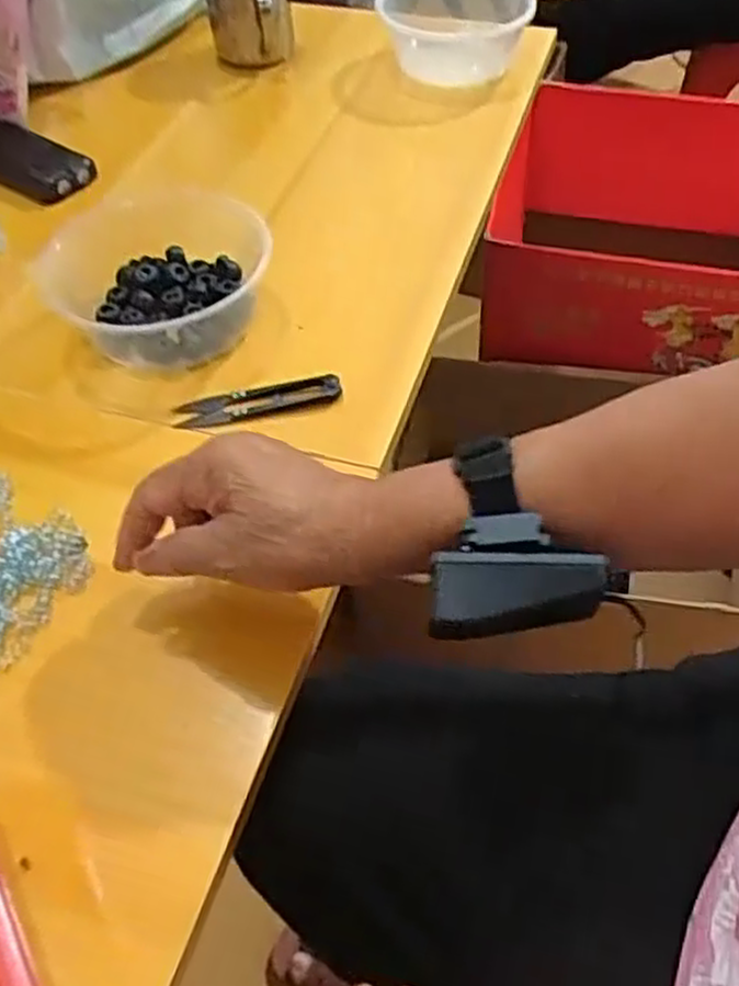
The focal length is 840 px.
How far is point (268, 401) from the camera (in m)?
0.516
